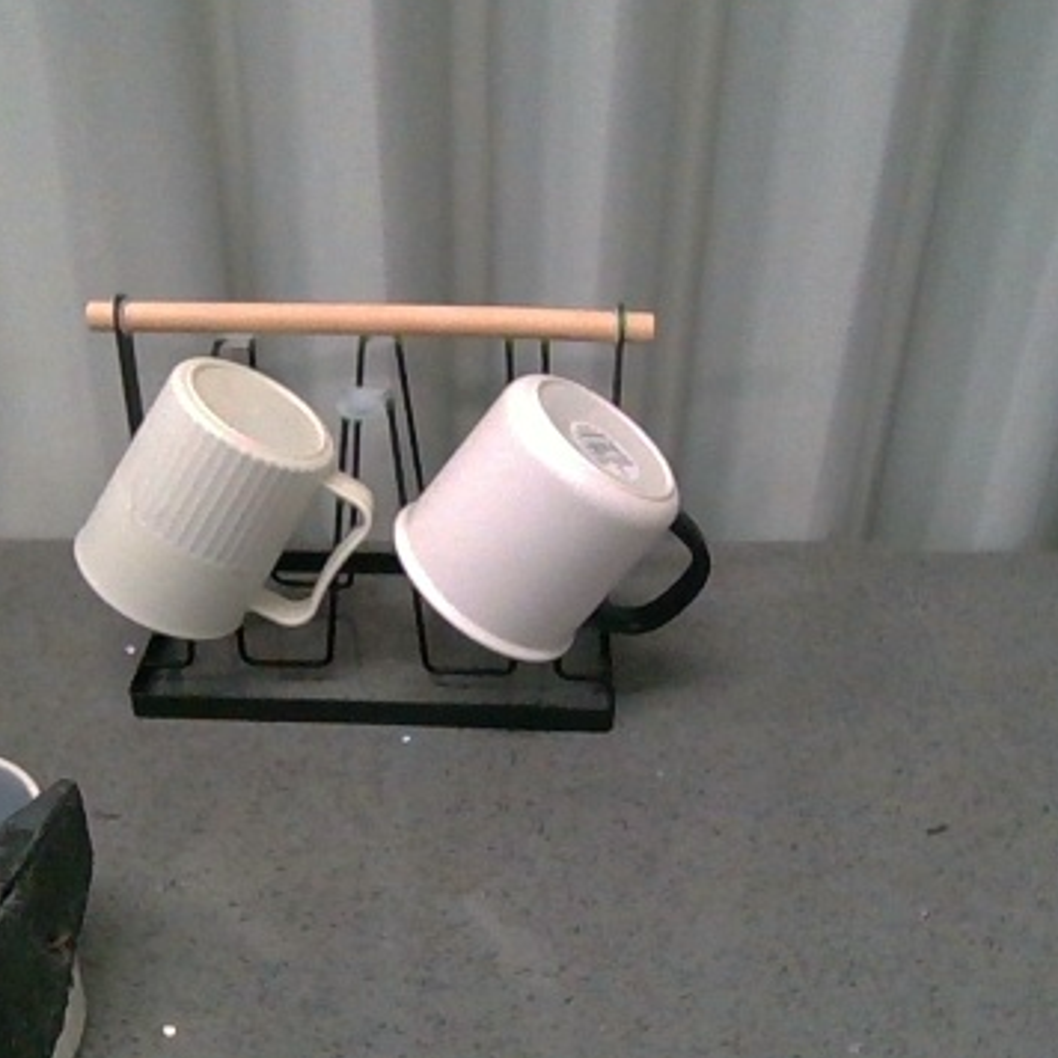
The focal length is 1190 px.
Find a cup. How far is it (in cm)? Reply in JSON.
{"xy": [221, 474], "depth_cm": 46.8}
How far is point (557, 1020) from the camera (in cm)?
41.4
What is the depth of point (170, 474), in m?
0.473
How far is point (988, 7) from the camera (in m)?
0.589
